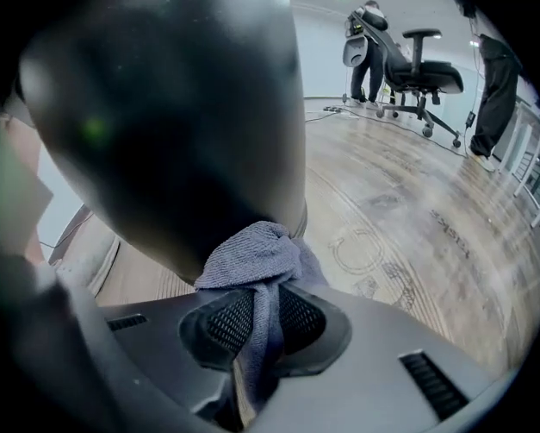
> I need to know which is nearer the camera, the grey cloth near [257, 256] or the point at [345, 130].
That's the grey cloth near [257, 256].
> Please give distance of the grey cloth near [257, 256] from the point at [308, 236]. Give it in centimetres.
~7.8 cm
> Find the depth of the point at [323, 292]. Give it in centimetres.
7.7 cm.
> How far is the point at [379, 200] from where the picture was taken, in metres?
Approximately 0.167 m.
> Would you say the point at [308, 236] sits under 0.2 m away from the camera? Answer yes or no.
Yes
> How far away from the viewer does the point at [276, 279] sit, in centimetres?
Somewhere near 9.7 cm.
